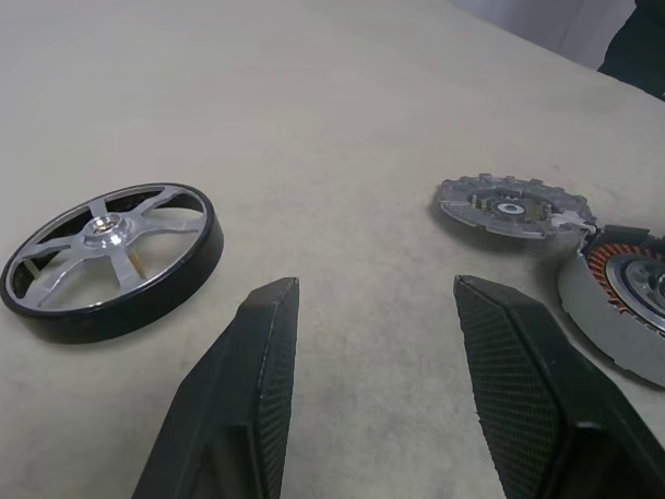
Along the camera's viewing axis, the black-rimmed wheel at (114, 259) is 17cm out.
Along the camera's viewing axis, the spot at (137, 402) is 15cm out.
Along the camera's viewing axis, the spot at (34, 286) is 18cm out.
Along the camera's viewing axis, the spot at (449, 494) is 14cm out.
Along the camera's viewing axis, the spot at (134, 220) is 18cm out.
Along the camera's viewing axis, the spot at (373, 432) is 15cm out.
